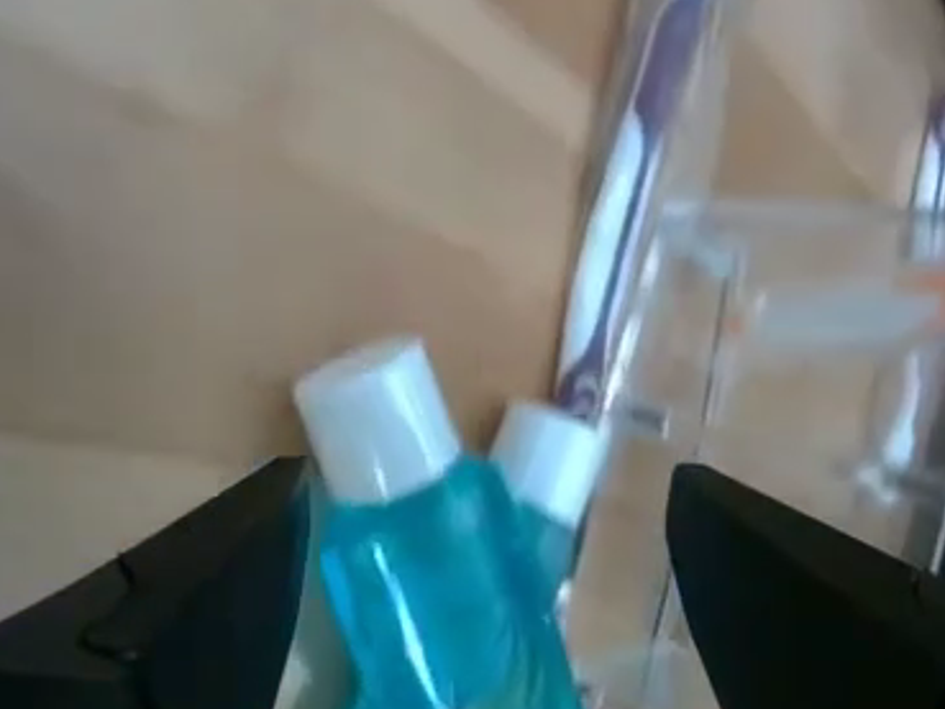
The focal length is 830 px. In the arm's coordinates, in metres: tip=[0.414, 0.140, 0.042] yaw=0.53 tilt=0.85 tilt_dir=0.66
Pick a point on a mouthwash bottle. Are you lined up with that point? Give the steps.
Mouthwash bottle: at (416, 574)
Where the gripper would land if lowered straight down: (339, 445)
Gap right in the image ≈ 0.006 m
Gap up in the image ≈ -0.021 m
Image right, in the arm's axes = (cos(yaw), sin(yaw)) = (cos(0.53), sin(0.53)) = (0.863, 0.506)
Image up, in the arm's axes = (-sin(yaw), cos(yaw)) = (-0.506, 0.863)
Move = gap right * image right + gap up * image up = 0.006 * (0.863, 0.506) + (-0.021) * (-0.506, 0.863) = (0.016, -0.015) m
Goal = tip + move = (0.414, 0.140) + (0.016, -0.015) = (0.430, 0.125) m
Length of the move = sqrt(0.016^2 + (-0.015)^2) = 0.022 m
Lined up (within 0.02 m)? 0.022 >= 0.02, so no
